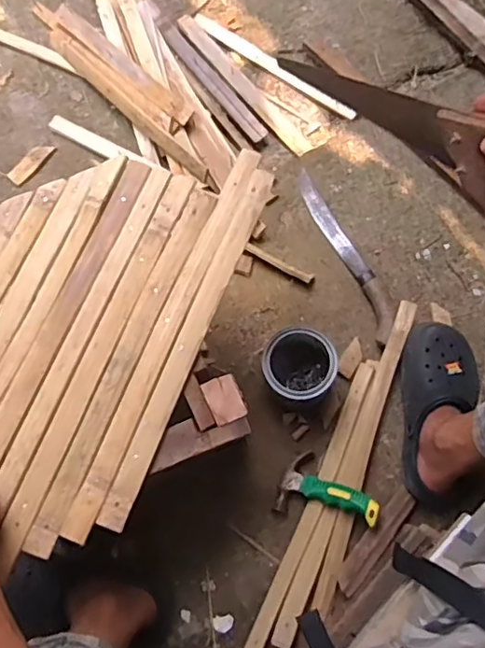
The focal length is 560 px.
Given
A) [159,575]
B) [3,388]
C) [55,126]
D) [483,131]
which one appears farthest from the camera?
[55,126]

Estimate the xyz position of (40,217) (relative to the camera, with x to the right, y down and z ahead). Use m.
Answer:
(-0.251, -0.133, 0.696)

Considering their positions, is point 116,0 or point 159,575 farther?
point 116,0

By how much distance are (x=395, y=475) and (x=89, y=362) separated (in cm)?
52.2

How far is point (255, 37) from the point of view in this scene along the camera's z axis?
1.143m

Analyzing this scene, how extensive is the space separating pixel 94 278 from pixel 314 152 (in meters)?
0.569

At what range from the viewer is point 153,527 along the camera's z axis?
861 millimetres

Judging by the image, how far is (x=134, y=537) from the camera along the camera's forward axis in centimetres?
85.5

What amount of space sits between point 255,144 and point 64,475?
72.7 cm

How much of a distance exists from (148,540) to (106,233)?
476 millimetres

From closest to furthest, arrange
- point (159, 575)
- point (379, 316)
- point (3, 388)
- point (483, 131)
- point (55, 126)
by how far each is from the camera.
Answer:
point (483, 131) < point (3, 388) < point (159, 575) < point (379, 316) < point (55, 126)

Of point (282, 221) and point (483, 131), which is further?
point (282, 221)

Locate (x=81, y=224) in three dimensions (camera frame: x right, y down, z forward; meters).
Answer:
(-0.198, -0.122, 0.689)

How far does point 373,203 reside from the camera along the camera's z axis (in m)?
1.022

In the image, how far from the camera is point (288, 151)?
42.30 inches

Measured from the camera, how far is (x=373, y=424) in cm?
88.5

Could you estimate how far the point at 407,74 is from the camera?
3.630 feet

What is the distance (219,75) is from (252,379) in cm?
60.6

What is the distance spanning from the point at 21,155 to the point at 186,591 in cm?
83.1

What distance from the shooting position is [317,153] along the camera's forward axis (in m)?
1.060

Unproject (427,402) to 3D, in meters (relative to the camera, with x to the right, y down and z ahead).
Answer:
(0.275, 0.117, 0.835)

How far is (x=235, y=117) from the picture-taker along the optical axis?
1087 millimetres
